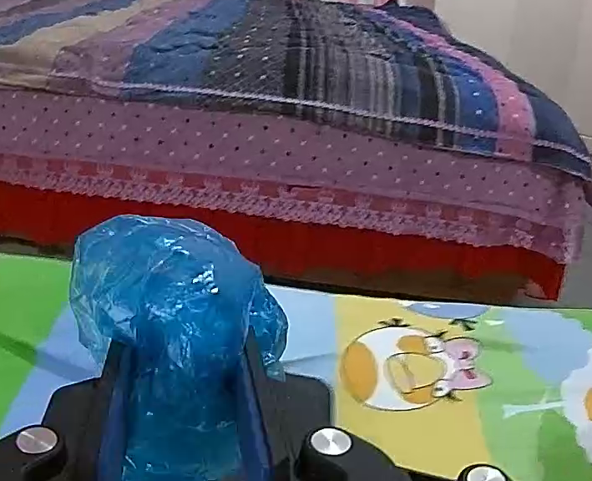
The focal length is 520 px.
Measured in 3D, the distance from the spot at pixel x=131, y=89 to the spot at pixel x=52, y=254 is 46.9 cm.
Of the spot at pixel x=37, y=103 and the spot at pixel x=152, y=25, the camera is closer to the spot at pixel x=37, y=103.
Measured in 3D, the distance from the spot at pixel x=152, y=25 to the spot at pixel x=37, y=103 is 41.1 cm.
With the spot at pixel x=262, y=309 set to zero depth, the spot at pixel x=131, y=89 sits at 81.7 cm.
The distance separating the spot at pixel x=262, y=309 and the spot at pixel x=100, y=397 is roughly 4.6 cm.
In camera coordinates, the spot at pixel x=564, y=452 has a depth of 28.7 cm.
In this photo, of the spot at pixel x=100, y=397 and the spot at pixel x=52, y=254, the more distant one is the spot at pixel x=52, y=254.
